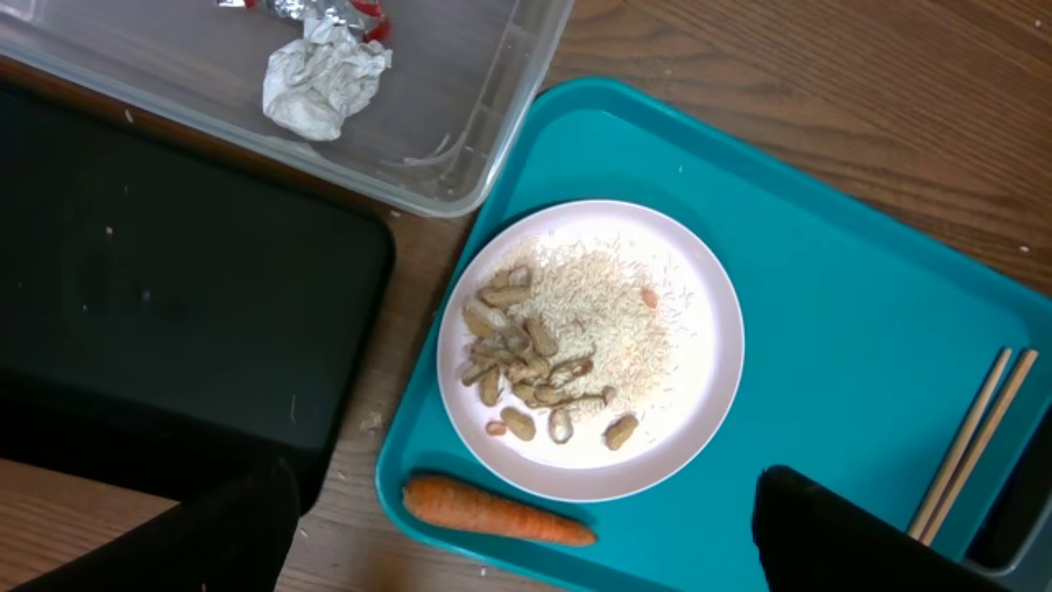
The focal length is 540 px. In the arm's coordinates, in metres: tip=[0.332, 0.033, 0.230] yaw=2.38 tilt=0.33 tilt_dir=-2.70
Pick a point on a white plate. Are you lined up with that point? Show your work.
White plate: at (535, 466)
Going straight down, the gripper lands at: (479, 297)
Gap right in the picture ≈ 0.036 m
Gap up in the picture ≈ -0.110 m
Picture right, in the arm's axes = (cos(yaw), sin(yaw)) = (cos(2.38), sin(2.38)) = (-0.724, 0.690)
Picture up, in the arm's axes = (-sin(yaw), cos(yaw)) = (-0.690, -0.724)
Move = gap right × picture right + gap up × picture up = 0.036 × (-0.724, 0.690) + (-0.110) × (-0.690, -0.724) = (0.050, 0.104) m
Target = tip + move = (0.332, 0.033) + (0.050, 0.104) = (0.382, 0.137) m
Distance to move = √(0.050² + 0.104²) = 0.115 m
Lined up (within 0.02 m)? 0.115 ≥ 0.02, so no
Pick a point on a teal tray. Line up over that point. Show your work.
Teal tray: at (881, 318)
Going straight down, the gripper lands at: (479, 297)
Gap right in the picture ≈ 0.270 m
Gap up in the picture ≈ -0.017 m
Picture right, in the arm's axes = (cos(yaw), sin(yaw)) = (cos(2.38), sin(2.38)) = (-0.724, 0.690)
Picture up, in the arm's axes = (-sin(yaw), cos(yaw)) = (-0.690, -0.724)
Move = gap right × picture right + gap up × picture up = 0.270 × (-0.724, 0.690) + (-0.017) × (-0.690, -0.724) = (-0.184, 0.199) m
Target = tip + move = (0.332, 0.033) + (-0.184, 0.199) = (0.148, 0.232) m
Distance to move = √((-0.184)² + 0.199²) = 0.271 m
Already lined up (within 0.02 m)? 0.271 ≥ 0.02, so no
